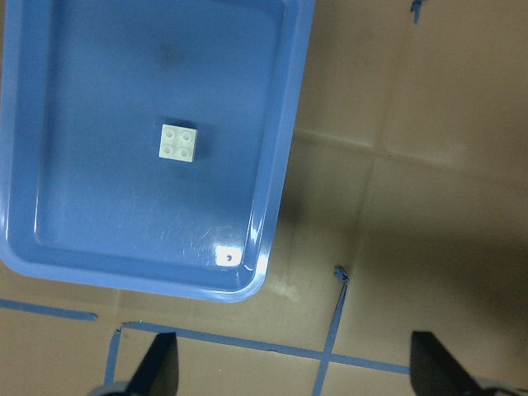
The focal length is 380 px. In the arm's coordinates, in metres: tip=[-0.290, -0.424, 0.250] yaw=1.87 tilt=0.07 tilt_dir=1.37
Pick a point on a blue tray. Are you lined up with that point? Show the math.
Blue tray: at (101, 212)
Where the gripper would land: (265, 223)
Gap right in the picture ≈ -0.168 m
Gap up in the picture ≈ 0.012 m
Picture right, in the arm's axes = (cos(yaw), sin(yaw)) = (cos(1.87), sin(1.87)) = (-0.295, 0.956)
Picture up, in the arm's axes = (-sin(yaw), cos(yaw)) = (-0.956, -0.295)
Move = gap right · picture right + gap up · picture up = -0.168 · (-0.295, 0.956) + 0.012 · (-0.956, -0.295) = (0.038, -0.164) m
Target = tip + move = (-0.290, -0.424) + (0.038, -0.164) = (-0.252, -0.588) m
Length of the move = √(0.038² + (-0.164)²) = 0.168 m
Lined up (within 0.02 m)? 0.168 ≥ 0.02, so no
